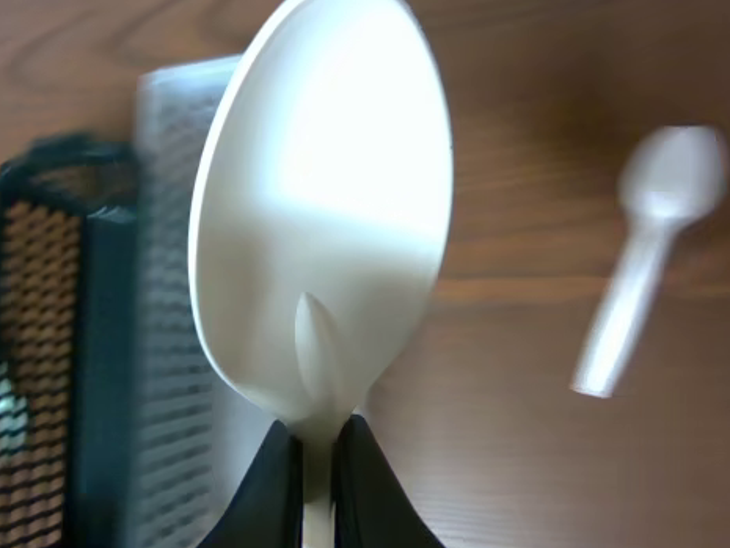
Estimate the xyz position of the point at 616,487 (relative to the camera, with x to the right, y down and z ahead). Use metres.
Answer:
(0.140, 0.120, 0.303)

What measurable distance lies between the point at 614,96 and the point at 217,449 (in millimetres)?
347

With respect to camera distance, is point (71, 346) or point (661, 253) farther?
point (71, 346)

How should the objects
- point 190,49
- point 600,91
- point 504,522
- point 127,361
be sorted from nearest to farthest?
1. point 504,522
2. point 600,91
3. point 127,361
4. point 190,49

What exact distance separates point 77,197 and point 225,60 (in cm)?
15.7

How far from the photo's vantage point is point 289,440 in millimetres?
81

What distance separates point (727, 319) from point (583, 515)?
0.446ft

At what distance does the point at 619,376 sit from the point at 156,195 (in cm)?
29.1

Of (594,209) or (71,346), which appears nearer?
(594,209)

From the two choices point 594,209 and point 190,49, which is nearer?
point 594,209

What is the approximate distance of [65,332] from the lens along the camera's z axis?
1.149 ft

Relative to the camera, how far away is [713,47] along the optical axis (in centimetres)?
32.4

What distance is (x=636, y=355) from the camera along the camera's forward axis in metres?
0.310

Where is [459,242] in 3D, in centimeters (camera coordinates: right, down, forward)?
(6.0, -2.0, 33.7)

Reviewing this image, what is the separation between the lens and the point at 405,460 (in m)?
0.326

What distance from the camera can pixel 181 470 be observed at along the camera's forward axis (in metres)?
0.315

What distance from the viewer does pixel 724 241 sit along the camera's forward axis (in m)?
0.309

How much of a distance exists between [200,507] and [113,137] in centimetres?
29.5

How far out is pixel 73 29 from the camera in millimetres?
422

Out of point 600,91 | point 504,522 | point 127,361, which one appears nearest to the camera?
point 504,522

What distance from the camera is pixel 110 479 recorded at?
1.149 ft

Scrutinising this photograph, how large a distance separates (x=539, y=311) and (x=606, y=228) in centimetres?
6.4

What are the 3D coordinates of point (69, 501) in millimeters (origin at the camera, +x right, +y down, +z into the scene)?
(-213, 165, 346)
